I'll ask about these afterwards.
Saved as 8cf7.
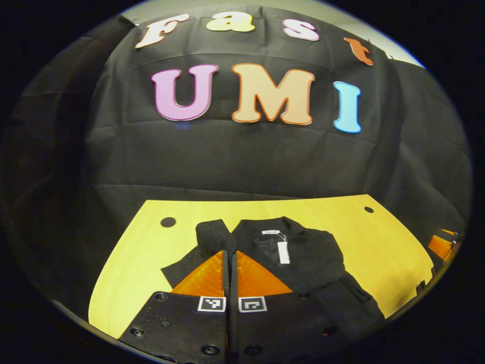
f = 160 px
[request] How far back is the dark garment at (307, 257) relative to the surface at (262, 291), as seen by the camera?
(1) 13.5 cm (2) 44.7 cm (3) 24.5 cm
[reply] 3
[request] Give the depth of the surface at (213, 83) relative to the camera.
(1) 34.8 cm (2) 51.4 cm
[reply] 2
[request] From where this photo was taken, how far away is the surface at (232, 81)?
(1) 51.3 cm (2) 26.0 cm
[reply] 1
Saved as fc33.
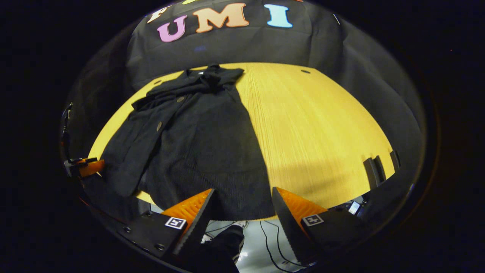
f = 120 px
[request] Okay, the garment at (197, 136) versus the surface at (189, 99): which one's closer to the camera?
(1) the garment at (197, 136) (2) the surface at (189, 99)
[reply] 1
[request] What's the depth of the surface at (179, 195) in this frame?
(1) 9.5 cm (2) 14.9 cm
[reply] 2
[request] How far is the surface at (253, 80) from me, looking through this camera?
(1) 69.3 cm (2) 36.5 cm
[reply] 2
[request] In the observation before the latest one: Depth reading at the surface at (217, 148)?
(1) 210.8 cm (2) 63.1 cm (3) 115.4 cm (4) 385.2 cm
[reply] 2
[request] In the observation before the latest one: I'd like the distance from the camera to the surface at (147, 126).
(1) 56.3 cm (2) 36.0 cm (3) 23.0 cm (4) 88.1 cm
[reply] 1
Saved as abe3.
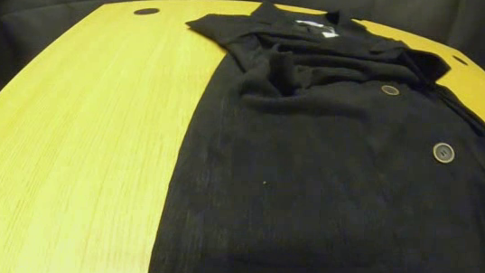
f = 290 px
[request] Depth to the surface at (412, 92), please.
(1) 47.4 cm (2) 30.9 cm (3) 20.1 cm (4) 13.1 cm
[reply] 2
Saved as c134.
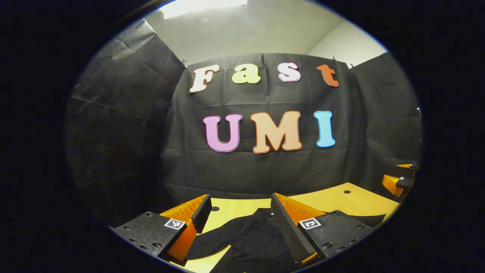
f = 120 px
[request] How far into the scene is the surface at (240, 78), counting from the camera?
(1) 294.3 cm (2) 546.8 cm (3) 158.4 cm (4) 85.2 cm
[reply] 4
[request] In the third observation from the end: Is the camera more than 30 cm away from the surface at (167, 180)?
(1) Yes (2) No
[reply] 2
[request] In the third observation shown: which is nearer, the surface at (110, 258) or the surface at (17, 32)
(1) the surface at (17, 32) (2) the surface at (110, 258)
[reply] 2
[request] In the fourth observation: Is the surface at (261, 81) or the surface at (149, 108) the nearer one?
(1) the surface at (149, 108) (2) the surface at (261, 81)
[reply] 1
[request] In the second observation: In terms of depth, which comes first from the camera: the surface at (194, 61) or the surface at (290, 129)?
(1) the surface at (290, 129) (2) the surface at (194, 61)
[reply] 1
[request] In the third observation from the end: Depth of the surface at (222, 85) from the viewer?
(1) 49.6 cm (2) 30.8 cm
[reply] 2
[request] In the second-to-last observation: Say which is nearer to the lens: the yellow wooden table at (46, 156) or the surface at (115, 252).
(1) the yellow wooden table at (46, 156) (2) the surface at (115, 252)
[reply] 2
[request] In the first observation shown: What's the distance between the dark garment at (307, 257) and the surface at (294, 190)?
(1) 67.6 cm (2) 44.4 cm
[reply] 2
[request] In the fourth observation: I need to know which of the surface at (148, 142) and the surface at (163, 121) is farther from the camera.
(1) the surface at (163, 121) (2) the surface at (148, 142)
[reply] 1
